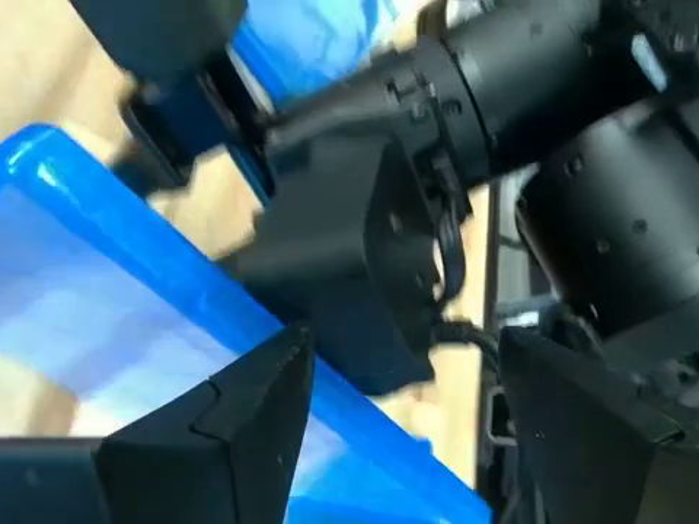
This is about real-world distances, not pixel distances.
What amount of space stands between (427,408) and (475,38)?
27.7 centimetres

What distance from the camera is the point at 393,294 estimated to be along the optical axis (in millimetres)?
105

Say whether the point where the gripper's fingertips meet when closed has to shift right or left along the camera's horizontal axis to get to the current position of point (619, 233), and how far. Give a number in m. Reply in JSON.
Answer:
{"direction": "right", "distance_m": 0.047}

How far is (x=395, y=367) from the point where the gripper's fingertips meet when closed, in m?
0.012

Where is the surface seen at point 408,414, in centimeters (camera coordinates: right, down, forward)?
(4.2, 10.7, 32.9)

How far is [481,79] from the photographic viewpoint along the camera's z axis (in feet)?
0.420

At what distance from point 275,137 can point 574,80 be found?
8.4cm

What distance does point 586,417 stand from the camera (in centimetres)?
7.2

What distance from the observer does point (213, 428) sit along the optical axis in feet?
0.201

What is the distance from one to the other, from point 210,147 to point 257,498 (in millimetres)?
104

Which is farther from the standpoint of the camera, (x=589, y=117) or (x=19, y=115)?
(x=19, y=115)

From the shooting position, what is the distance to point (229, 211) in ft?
0.824

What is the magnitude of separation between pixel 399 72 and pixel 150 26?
63mm

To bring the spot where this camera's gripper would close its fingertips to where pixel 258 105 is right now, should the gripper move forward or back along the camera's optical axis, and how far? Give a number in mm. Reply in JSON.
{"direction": "forward", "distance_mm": 32}

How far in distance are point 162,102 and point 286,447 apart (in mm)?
98

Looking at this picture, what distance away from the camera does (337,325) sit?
0.109 m

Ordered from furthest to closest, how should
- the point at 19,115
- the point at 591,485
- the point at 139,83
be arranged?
the point at 19,115 > the point at 139,83 > the point at 591,485

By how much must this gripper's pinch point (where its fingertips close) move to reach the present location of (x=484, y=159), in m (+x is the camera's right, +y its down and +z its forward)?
(0.024, -0.051, 0.029)

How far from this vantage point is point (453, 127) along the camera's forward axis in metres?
0.133

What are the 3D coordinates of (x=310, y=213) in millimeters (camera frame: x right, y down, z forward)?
(-8, -11, 106)

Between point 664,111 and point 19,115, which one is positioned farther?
point 19,115

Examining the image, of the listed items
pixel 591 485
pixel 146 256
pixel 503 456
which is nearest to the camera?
pixel 591 485

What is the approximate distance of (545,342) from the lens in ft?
0.304

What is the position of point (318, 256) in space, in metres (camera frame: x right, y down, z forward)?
(-0.006, -0.001, 0.097)

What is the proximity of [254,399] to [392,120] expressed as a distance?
89 millimetres

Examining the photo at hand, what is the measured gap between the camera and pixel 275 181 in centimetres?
13.7

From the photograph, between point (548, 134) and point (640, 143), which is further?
point (548, 134)
